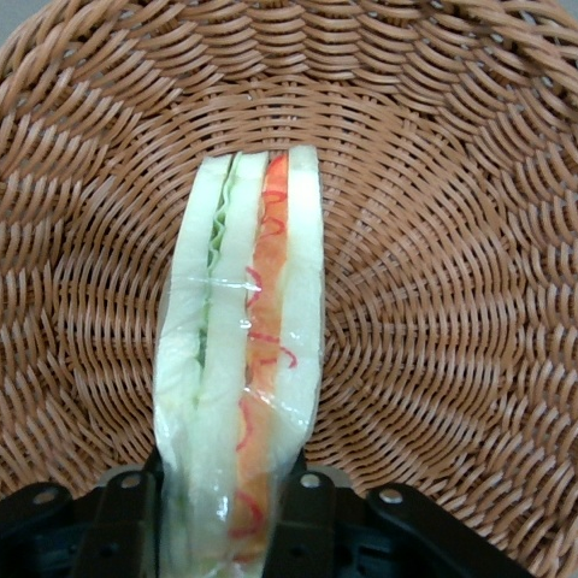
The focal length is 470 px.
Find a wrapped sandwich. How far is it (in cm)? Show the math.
Position in the image: (243, 349)
Endpoints: (156, 360), (322, 363)
Apparent size = sqrt((322 - 156)**2 + (363 - 360)**2) = 166 px
Actual size ~ 4.7 cm
Depth = focal length * actual size / apparent size = 470 * 4.7 / 166 = 13.3 cm
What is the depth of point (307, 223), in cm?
15.0
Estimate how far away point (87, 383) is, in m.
0.227
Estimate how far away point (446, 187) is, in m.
0.198
